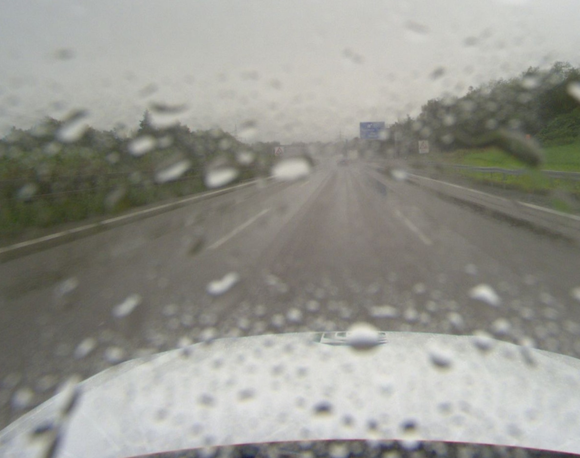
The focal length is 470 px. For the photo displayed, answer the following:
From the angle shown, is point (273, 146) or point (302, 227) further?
point (273, 146)

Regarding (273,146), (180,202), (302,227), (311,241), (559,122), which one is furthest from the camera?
(273,146)

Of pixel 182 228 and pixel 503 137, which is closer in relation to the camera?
pixel 182 228

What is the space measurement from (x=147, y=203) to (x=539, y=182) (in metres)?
18.2

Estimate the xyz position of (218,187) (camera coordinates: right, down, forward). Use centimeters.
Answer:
(-379, -237, 2649)

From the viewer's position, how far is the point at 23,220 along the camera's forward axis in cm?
1119

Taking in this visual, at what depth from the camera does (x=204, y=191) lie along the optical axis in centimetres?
2381

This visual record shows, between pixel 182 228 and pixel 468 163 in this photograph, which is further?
pixel 468 163

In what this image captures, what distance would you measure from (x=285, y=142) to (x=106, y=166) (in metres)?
50.1

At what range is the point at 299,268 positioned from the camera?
667cm

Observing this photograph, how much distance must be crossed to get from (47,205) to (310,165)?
53618mm

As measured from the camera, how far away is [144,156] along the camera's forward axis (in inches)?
809

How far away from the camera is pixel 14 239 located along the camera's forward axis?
10610mm

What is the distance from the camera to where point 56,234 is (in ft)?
35.2

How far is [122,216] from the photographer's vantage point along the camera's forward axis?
1359 cm

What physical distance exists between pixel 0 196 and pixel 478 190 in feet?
51.9

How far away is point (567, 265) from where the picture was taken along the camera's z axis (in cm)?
611

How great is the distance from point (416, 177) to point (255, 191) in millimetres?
21483

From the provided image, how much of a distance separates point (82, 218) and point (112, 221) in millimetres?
1300

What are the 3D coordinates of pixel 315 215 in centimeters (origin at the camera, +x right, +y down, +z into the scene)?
(69, -36, 1214)

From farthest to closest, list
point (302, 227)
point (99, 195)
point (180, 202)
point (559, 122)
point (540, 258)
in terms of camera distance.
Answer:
point (559, 122), point (180, 202), point (99, 195), point (302, 227), point (540, 258)

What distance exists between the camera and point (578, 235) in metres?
8.12

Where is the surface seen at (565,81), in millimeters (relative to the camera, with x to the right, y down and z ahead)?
(35487, -18548, 55274)
